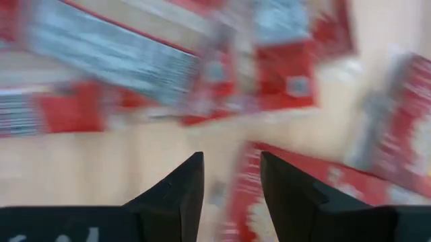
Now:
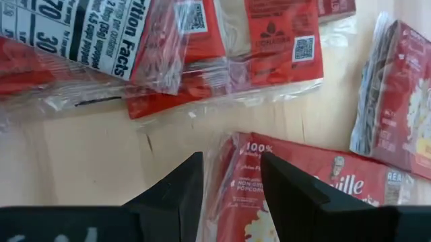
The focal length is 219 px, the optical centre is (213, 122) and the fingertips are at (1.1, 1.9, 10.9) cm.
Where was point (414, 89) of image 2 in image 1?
[424, 118]
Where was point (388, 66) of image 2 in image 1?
[397, 95]
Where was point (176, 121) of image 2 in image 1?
[211, 131]
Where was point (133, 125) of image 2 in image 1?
[184, 132]
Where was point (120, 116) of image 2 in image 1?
[177, 126]
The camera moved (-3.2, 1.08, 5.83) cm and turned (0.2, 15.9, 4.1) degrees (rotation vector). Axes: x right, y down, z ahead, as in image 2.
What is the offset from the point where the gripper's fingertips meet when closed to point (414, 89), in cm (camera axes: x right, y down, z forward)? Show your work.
In image 1: (424, 118)
Lens distortion: small
With the camera's turn undone = (424, 118) rotated by (-0.2, -15.9, -4.1) degrees = (329, 109)
Parallax in x = 329 − 414 = -85 px
Pixels from centre = 329 − 213 = 116 px
Depth = (focal length × move right − pixels from centre × move ahead) / parallax = (219 × (-3.2) − 116 × 5.83) / (-85) = (-700.8 − 676.28) / (-85) = -1377.08 / (-85) = 16.2 cm
Right of the camera ≈ 15.1 cm
Down from the camera ≈ -2.5 cm
From the fingertips = (right, down, depth) − fingertips = (15.1, -2.5, 16.2) − (1.1, 1.9, 10.9) = (14.0, -4.4, 5.3) cm
Is that point where the fingertips would close? no
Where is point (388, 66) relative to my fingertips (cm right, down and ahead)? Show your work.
In image 1: (397, 95)
Lens distortion: small
With the camera's turn undone = (397, 95) rotated by (-0.2, -15.9, -4.1) degrees = (309, 91)
Parallax in x = 309 − 388 = -79 px
Pixels from centre = 309 − 213 = 96 px
Depth = (focal length × move right − pixels from centre × move ahead) / parallax = (219 × (-3.2) − 96 × 5.83) / (-79) = (-700.8 − 559.68) / (-79) = -1260.48 / (-79) = 16.0 cm
Right of the camera ≈ 13.0 cm
Down from the camera ≈ -4.2 cm
From the fingertips = (right, down, depth) − fingertips = (13.0, -4.2, 16.0) − (1.1, 1.9, 10.9) = (11.9, -6.1, 5.1) cm
Is that point where the fingertips would close? no
